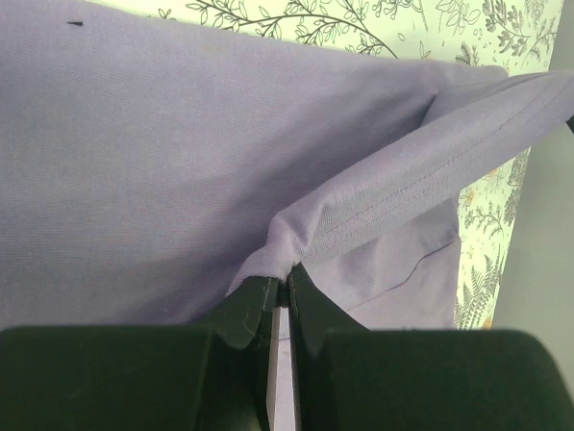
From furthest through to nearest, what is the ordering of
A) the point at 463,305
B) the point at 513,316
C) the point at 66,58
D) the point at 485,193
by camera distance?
1. the point at 513,316
2. the point at 463,305
3. the point at 485,193
4. the point at 66,58

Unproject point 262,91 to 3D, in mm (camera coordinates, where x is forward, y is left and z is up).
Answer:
(148, 10, 48)

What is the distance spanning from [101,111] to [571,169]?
1.589ft

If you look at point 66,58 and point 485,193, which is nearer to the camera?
point 66,58

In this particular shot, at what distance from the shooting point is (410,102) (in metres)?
0.214

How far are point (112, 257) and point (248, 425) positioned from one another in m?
0.081

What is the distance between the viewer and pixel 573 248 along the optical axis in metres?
0.432

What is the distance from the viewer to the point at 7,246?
0.327ft

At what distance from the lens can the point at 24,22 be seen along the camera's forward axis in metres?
0.092

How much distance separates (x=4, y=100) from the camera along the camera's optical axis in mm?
93

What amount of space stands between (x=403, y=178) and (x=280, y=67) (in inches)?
2.96

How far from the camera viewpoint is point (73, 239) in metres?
0.111

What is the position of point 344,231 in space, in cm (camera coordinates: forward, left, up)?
(17.3, -2.6, -0.7)

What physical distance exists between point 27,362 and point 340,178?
0.467 ft

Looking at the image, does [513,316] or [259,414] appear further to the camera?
[513,316]

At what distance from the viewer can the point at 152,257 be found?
0.426 ft

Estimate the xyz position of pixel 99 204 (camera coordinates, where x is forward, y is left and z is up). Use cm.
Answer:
(11.4, 5.7, 0.3)

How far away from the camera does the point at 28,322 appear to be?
10.7cm

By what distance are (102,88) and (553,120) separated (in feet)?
0.626

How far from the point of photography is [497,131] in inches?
6.85

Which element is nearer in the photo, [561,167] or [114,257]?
[114,257]

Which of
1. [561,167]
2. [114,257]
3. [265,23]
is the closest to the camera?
[114,257]
